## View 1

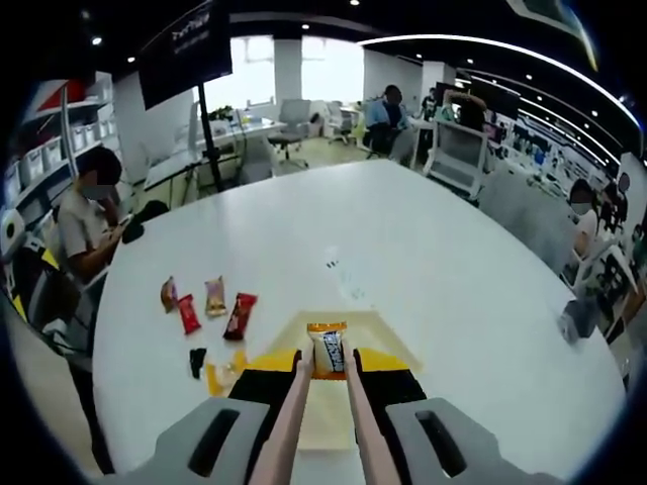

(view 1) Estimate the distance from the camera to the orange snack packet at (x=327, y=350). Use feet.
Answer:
0.4
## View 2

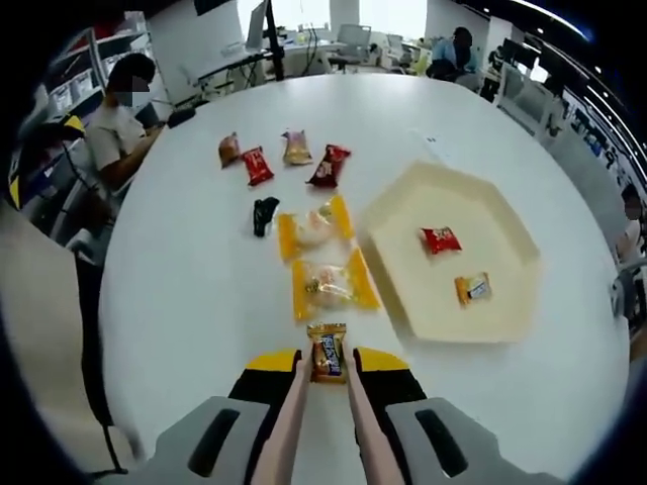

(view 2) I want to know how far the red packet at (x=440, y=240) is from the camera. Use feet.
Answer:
0.6
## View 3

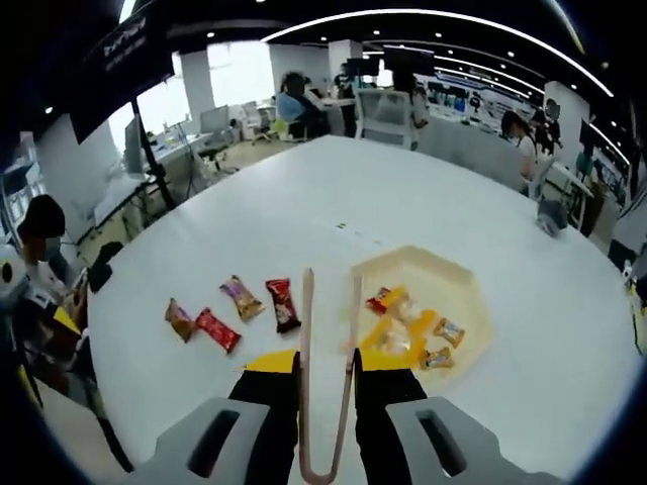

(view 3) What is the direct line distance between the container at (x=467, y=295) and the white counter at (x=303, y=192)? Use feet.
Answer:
1.4
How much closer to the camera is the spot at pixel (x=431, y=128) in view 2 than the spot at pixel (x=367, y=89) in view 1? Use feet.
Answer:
12.3
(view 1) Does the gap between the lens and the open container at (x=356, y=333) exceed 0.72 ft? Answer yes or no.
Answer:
yes
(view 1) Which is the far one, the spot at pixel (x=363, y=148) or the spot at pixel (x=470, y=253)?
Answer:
spot at pixel (x=363, y=148)
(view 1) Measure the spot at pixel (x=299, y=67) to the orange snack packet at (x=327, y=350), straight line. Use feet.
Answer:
17.0
